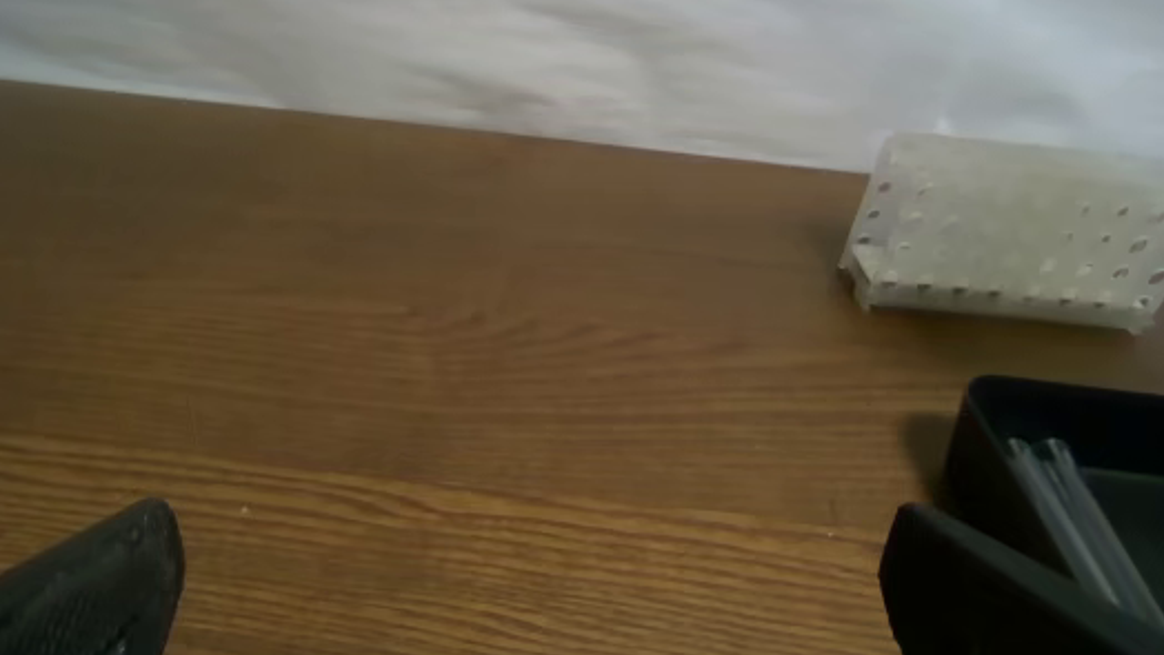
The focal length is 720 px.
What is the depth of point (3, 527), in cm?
26.7
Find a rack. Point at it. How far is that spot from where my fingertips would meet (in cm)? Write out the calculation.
Where the fingertips would meet: at (529, 547), depth ≈ 9.7 cm
Rack: at (1034, 234), depth ≈ 42.7 cm
Ahead = object depth − fingertip depth = 42.7 − 9.7 = 33.0 cm
Right of the fingertips ≈ 30.2 cm
Down from the fingertips ≈ -6.4 cm
Distance = √(ahead² + right² + down²) = √(33.0² + 30.2² + (-6.4)²) = 45.2 cm
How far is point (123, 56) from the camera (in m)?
0.604
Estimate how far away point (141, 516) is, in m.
0.090
